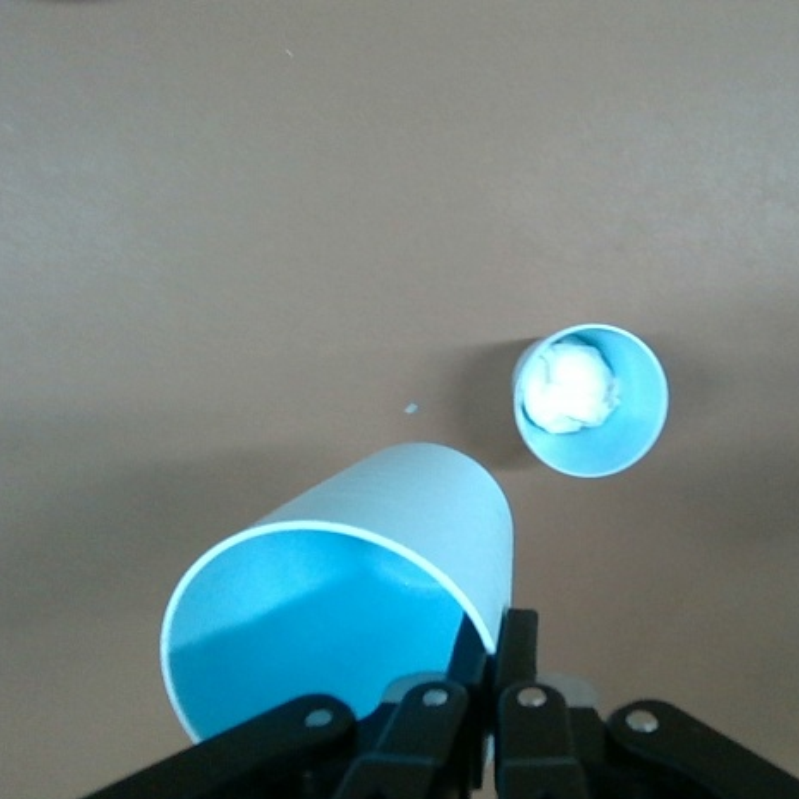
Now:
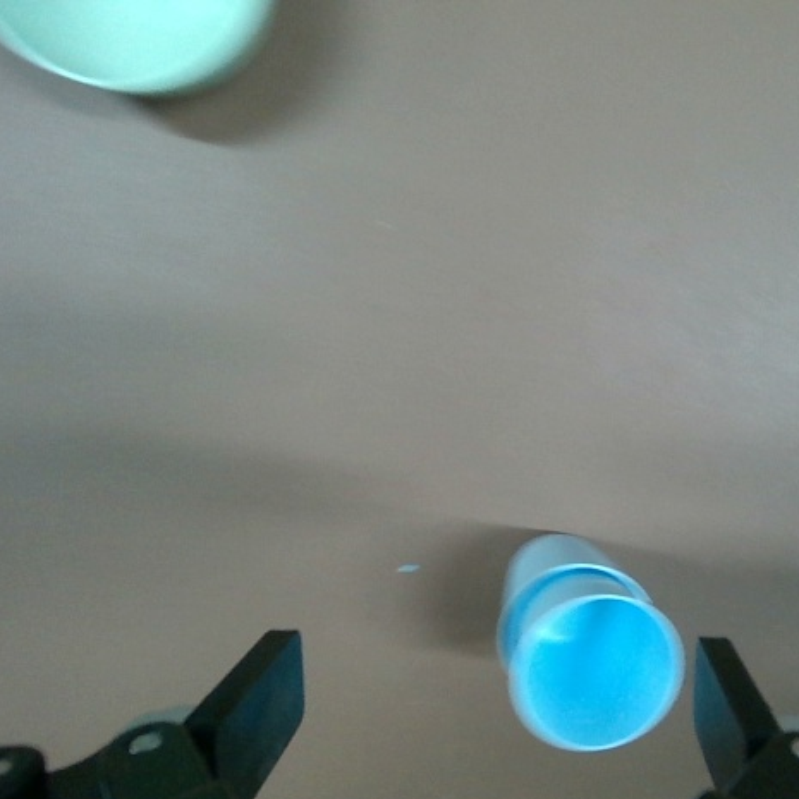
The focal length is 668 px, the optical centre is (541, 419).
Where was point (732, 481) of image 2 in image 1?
[707, 244]
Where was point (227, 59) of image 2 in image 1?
out of view
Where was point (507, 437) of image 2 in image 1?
[470, 250]
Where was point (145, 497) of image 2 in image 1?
[122, 402]
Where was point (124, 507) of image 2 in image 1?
[104, 418]
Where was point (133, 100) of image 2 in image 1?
out of view
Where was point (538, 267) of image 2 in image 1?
[454, 62]
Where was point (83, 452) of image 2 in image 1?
[44, 371]
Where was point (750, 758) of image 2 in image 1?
on the gripper
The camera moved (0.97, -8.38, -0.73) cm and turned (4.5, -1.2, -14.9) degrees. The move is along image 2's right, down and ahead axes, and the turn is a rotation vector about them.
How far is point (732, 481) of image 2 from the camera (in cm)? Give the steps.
Same point in image 1: (707, 244)
Lens distortion: small
Without the rotation = (707, 244) rotated by (-4.5, 1.2, 14.9) degrees = (752, 347)
Parallax in y = 347 - 481 = -134 px
Pixels from centre = 347 - 419 = -72 px
Depth = (focal length × move down - pixels from centre × move ahead) / parallax = (668 × (-8.38) - (-72) × (-0.73)) / (-134) = (-5597.84 - 52.56) / (-134) = -5650.4 / (-134) = 42.2 cm
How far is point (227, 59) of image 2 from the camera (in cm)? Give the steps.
Same point in image 1: out of view, so can't triangulate
Depth by eye ≈ 32.7 cm
